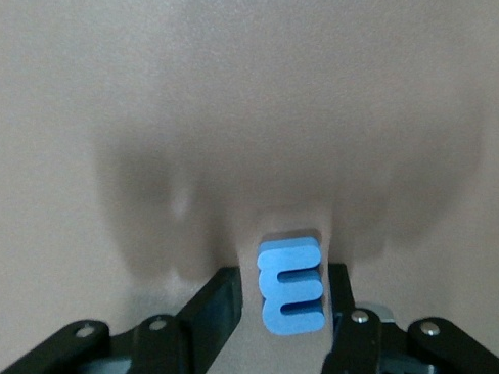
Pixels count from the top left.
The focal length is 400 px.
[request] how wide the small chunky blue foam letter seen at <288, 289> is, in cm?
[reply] 2.3
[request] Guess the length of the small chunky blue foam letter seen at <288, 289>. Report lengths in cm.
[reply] 3.6
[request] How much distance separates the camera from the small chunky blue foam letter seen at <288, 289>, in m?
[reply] 0.144
